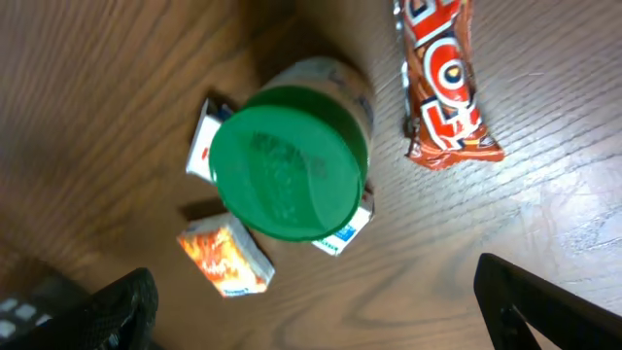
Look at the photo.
Prompt: Quick one: depth of the red snack wrapper at (445, 83)? Report lengths in inches. Roughly is fine. Answer in a sentence.
Response: It's roughly 6 inches from the lens.

Prompt: Find the depth of the green-lidded jar at (289, 160). Report lengths in inches. Roughly is fine. Answer in a sentence.
Response: That's 5 inches.

Prompt: the depth at pixel (517, 332)? Report lengths in inches. Roughly is fine. Answer in a sentence.
Response: It's roughly 3 inches from the lens.

Prompt: closest to cam between pixel (287, 28) and pixel (132, 94)? Tell me briefly.
Response: Pixel (287, 28), I think.

Prompt: quick check: pixel (597, 173) or the orange carton at (225, 255) closer to cam? Answer in a sentence.
Response: Pixel (597, 173) is closest.

Prompt: How far is pixel (597, 173) from the red snack wrapper at (445, 83)? Report lengths in inches. Roughly is fine. Tell me briefly.
Response: 5 inches

Prompt: Can you tell how much farther the camera is from pixel (125, 227) than from pixel (316, 42)? Report lengths in inches. Roughly is fine. Tell me briefly.
Response: Looks like 5 inches.

Prompt: Need depth of pixel (428, 47) from the camera. Report lengths in inches. Roughly is fine. Answer in a sentence.
Response: I'd say 5 inches.

